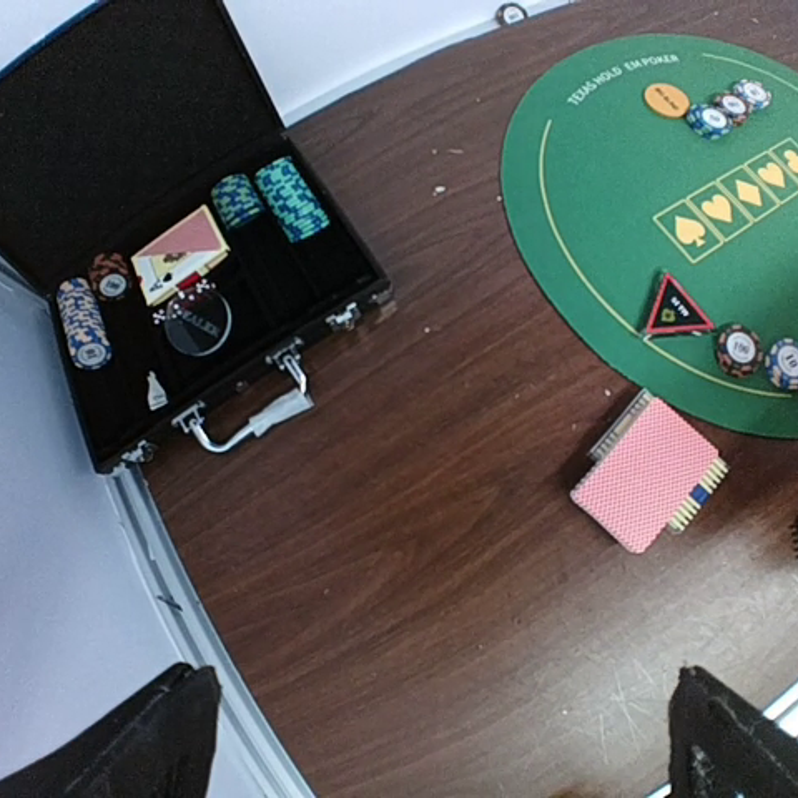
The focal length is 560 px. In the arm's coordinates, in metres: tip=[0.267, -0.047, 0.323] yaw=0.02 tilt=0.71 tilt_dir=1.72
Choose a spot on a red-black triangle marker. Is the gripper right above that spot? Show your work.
Red-black triangle marker: pixel (677, 315)
Going straight down, the gripper lands at: (485, 606)
Offset right in the picture: about 0.162 m
Offset up in the picture: about 0.221 m
Picture right, in the arm's axes = (cos(yaw), sin(yaw)) = (cos(0.02), sin(0.02)) = (1.000, 0.020)
Picture up, in the arm's axes = (-sin(yaw), cos(yaw)) = (-0.020, 1.000)
Move = offset right * picture right + offset up * picture up = 0.162 * (1.000, 0.020) + 0.221 * (-0.020, 1.000) = (0.158, 0.224) m
Goal = tip + move = (0.267, -0.047) + (0.158, 0.224) = (0.425, 0.177) m
Distance to move = sqrt(0.158^2 + 0.224^2) = 0.274 m
Lined up (within 0.02 m)? 0.274 >= 0.02, so no
